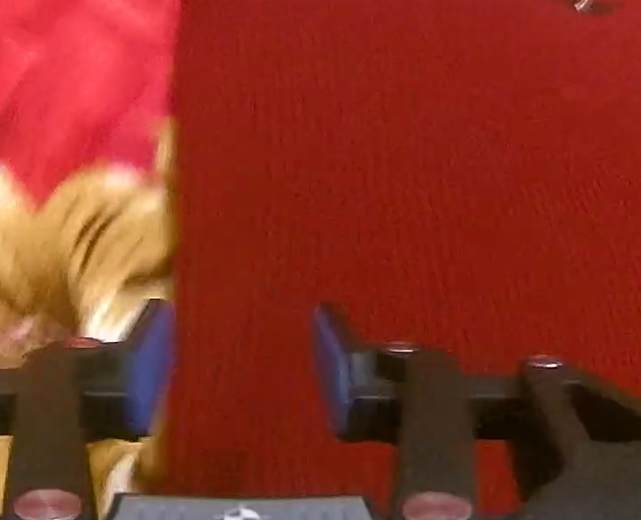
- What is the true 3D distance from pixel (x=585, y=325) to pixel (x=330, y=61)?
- ~7.3 inches
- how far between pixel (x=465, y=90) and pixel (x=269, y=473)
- ~9.5 inches
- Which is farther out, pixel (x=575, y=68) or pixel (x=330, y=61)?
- pixel (x=575, y=68)
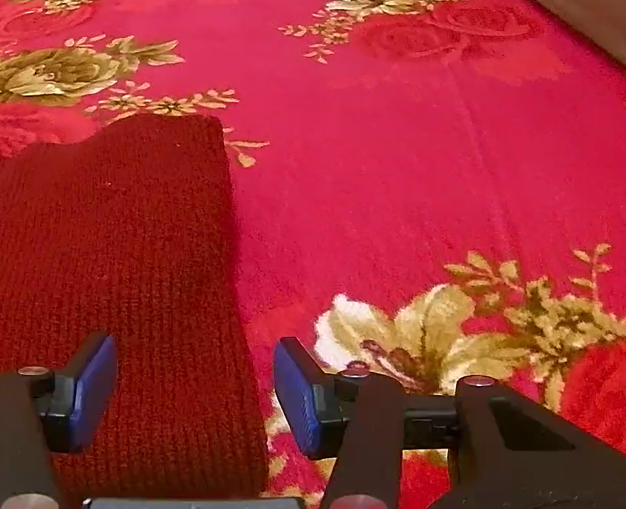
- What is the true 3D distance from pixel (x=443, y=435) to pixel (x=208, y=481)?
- ~5.8 inches
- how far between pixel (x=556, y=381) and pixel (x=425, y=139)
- ~9.7 inches
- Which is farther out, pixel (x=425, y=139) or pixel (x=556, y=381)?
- pixel (x=425, y=139)
